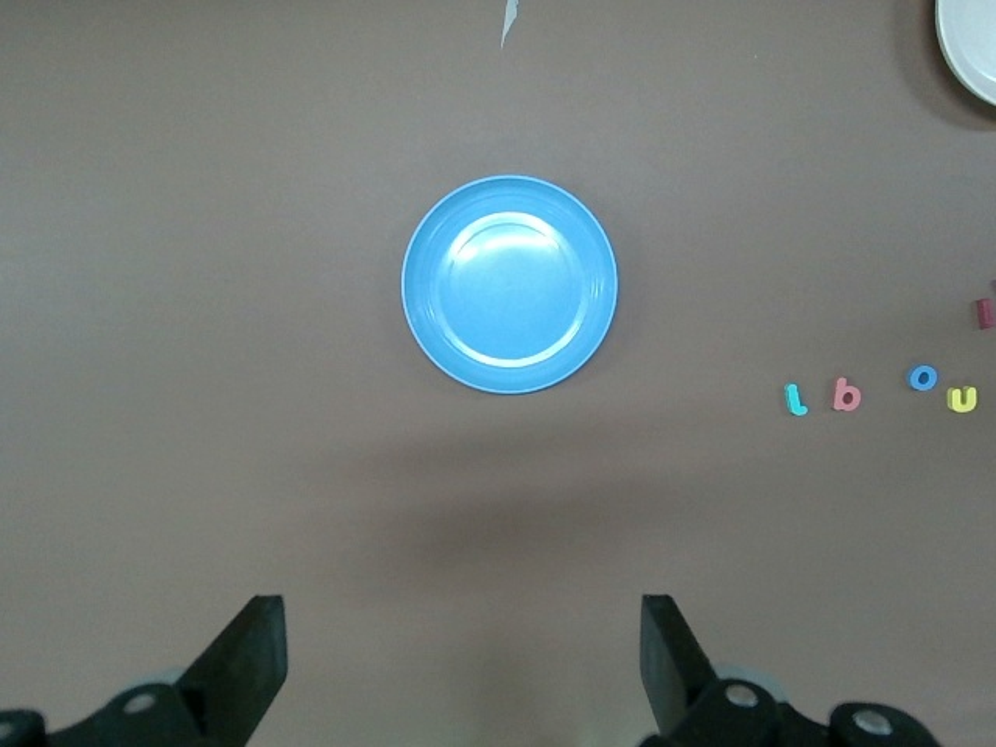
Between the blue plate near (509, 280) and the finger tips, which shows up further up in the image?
the blue plate near (509, 280)
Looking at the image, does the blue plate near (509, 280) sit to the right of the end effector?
yes
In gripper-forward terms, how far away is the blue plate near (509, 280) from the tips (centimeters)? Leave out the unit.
41
